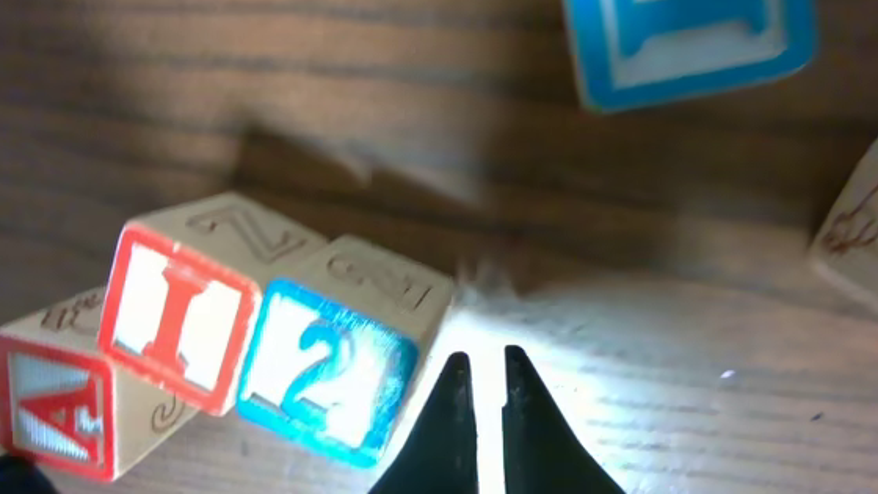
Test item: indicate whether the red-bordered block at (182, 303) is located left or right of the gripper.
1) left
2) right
1)

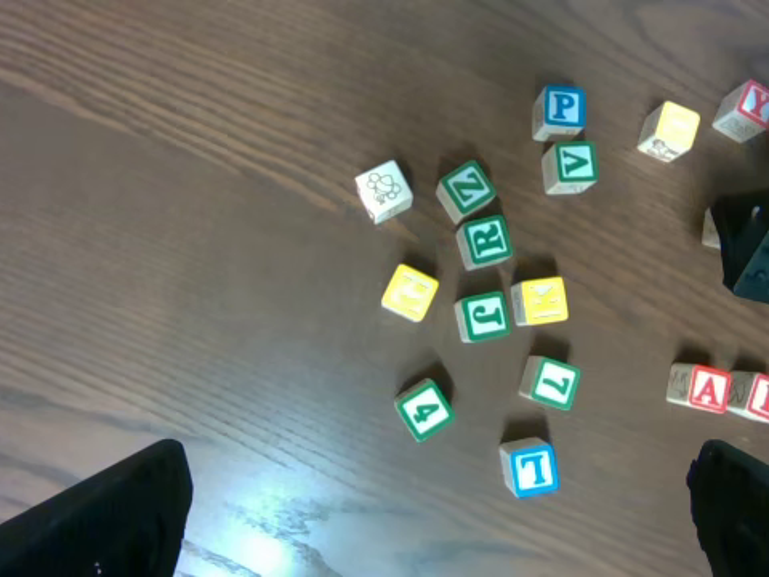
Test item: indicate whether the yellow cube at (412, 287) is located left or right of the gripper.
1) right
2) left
2)

